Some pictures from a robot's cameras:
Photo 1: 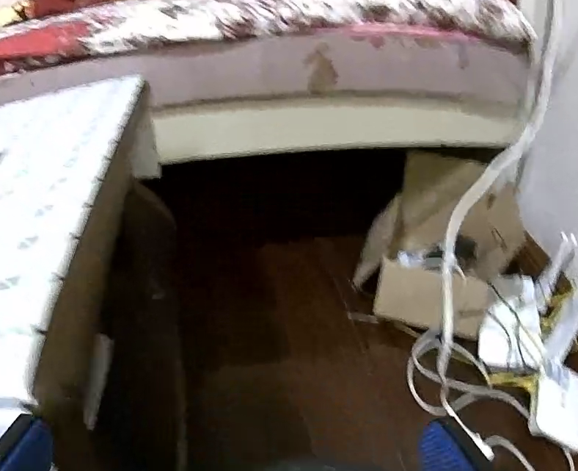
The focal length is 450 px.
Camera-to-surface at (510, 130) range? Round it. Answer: 83 cm.
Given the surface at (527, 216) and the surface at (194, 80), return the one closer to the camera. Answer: The surface at (194, 80).
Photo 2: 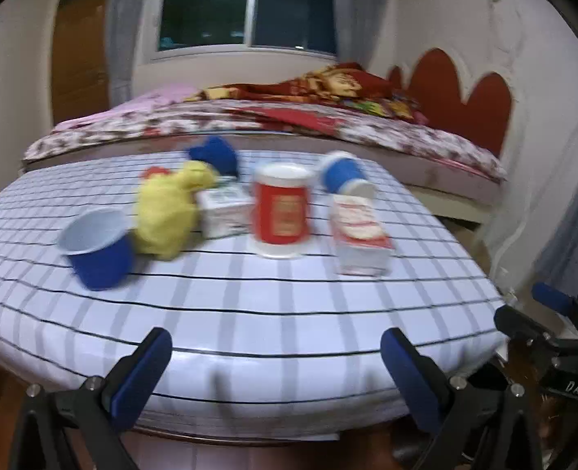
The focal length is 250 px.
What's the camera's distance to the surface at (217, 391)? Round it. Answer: 14 cm.
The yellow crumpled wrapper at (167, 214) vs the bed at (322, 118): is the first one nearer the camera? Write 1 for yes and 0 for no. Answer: 1
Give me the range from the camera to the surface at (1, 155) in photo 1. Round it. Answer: 37 cm.
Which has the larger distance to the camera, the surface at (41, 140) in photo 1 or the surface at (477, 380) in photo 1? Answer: The surface at (477, 380) in photo 1.
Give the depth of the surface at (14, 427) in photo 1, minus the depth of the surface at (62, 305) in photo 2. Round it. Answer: -6 cm.
